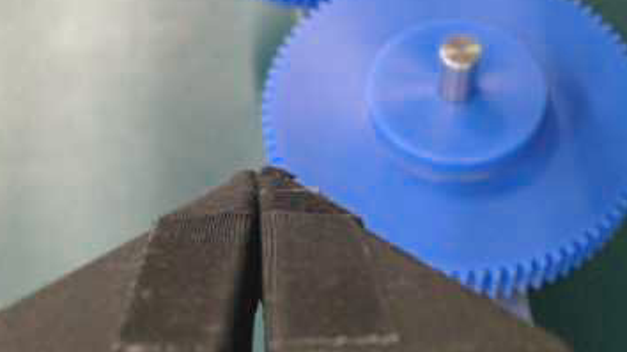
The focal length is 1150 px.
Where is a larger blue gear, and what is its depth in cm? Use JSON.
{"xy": [505, 184], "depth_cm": 34.1}
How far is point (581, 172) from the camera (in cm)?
34.1
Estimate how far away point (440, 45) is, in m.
0.36
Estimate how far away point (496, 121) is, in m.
0.34
